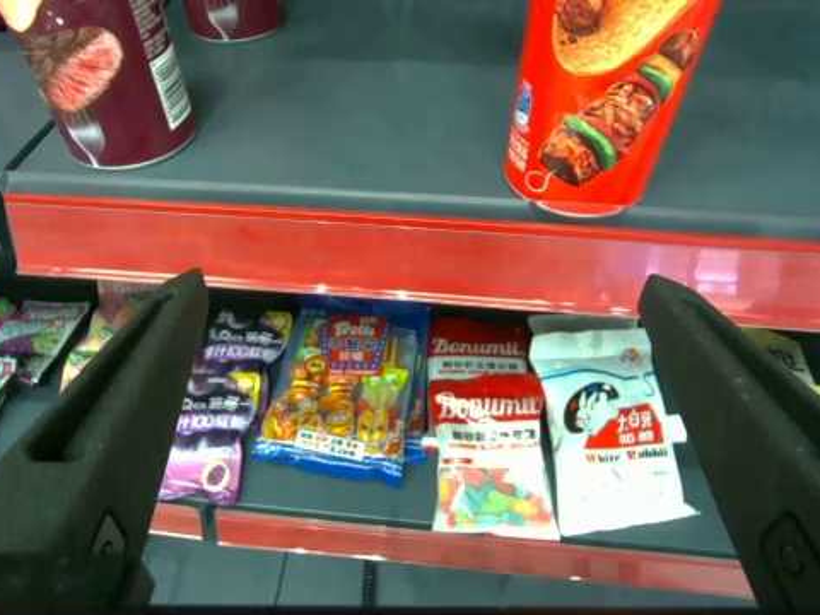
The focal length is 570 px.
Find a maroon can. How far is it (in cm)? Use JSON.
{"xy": [96, 43], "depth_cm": 23.6}
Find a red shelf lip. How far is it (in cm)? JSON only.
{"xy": [574, 562], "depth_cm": 56.7}
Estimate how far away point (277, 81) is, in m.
0.334
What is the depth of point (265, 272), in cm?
26.5
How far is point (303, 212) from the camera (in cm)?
25.4
